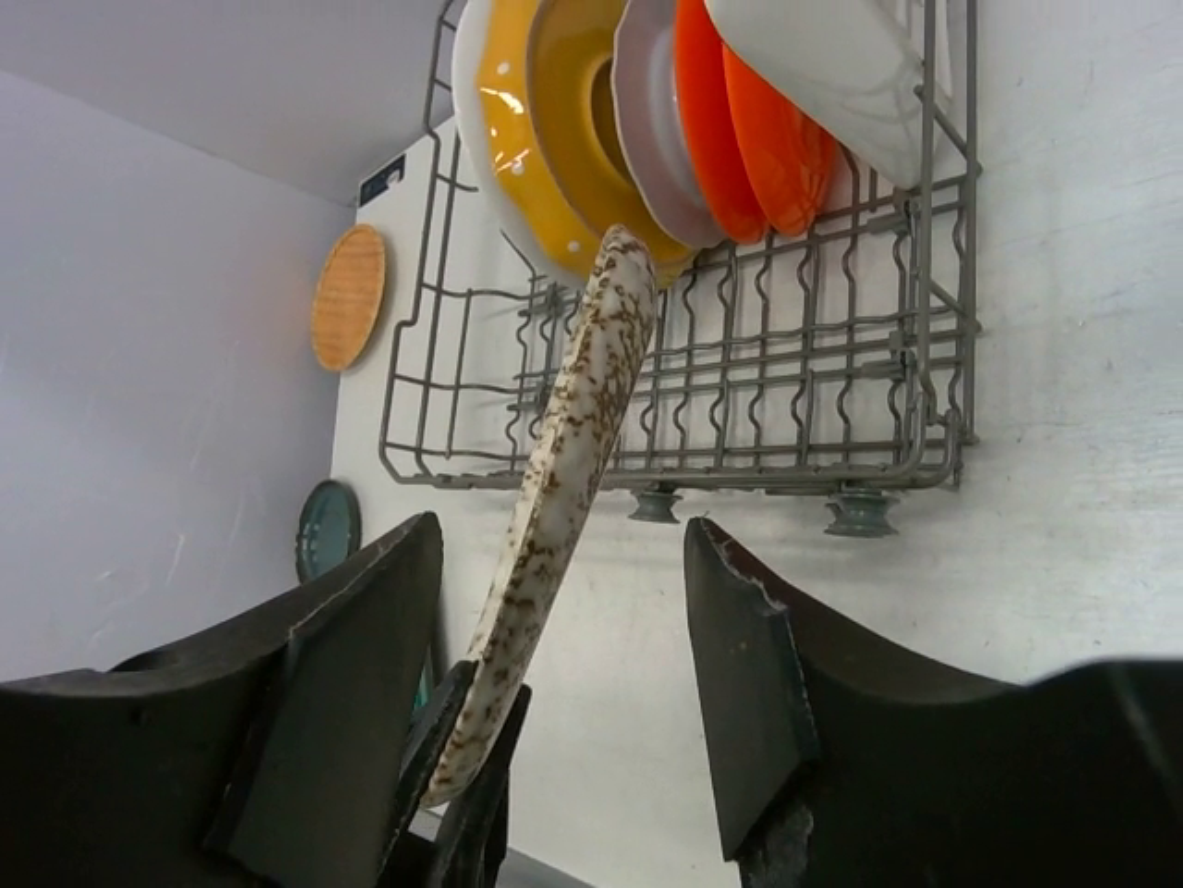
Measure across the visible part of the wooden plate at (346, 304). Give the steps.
Real size ≈ 17.4 cm
Edges: (331, 368), (366, 226)
Size in the image = √((366 - 331)² + (368 - 226)²) = 146 px
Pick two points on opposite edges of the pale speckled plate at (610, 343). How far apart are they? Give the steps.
Real size ≈ 14.7 cm
Edges: (460, 791), (641, 243)
Size in the image = √((641 - 460)² + (791 - 243)²) = 577 px
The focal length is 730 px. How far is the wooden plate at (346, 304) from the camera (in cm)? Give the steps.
Distance = focal length × real size / size in the image = 730 × 17.4 / 146 = 87.0 cm
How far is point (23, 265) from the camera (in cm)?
71.8
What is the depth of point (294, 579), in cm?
88.1
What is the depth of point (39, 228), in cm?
73.1
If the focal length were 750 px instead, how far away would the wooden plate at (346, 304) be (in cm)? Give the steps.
Distance = focal length × real size / size in the image = 750 × 17.4 / 146 = 89.4 cm
